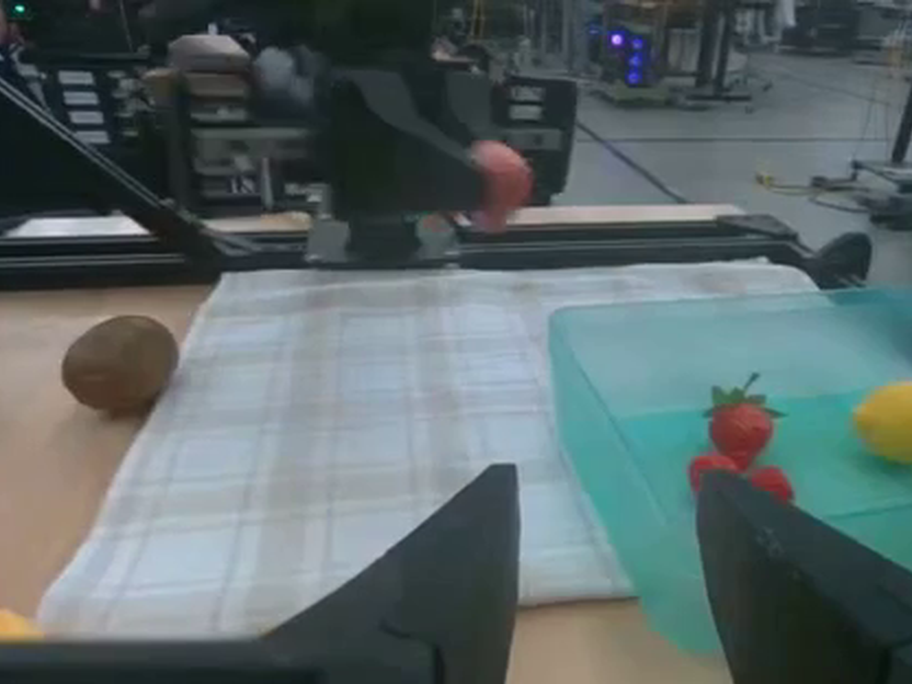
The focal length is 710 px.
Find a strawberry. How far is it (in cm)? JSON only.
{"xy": [744, 419], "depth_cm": 37.0}
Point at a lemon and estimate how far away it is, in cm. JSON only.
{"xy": [908, 424], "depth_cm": 36.4}
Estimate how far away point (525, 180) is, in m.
0.26
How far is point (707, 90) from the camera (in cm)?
558.8
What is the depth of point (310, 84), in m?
0.28
